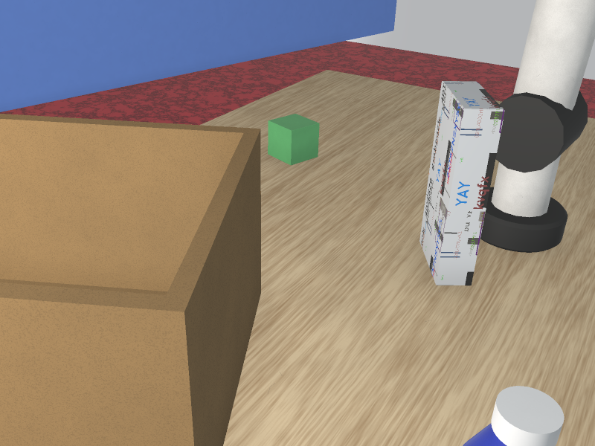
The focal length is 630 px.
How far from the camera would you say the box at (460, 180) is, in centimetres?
~57.7cm

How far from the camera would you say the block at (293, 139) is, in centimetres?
~87.5cm

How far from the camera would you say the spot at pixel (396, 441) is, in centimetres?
~45.5cm

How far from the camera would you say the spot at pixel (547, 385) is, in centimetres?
~51.0cm

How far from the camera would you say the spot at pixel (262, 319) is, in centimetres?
~57.7cm

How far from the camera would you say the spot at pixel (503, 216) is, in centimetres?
~69.4cm

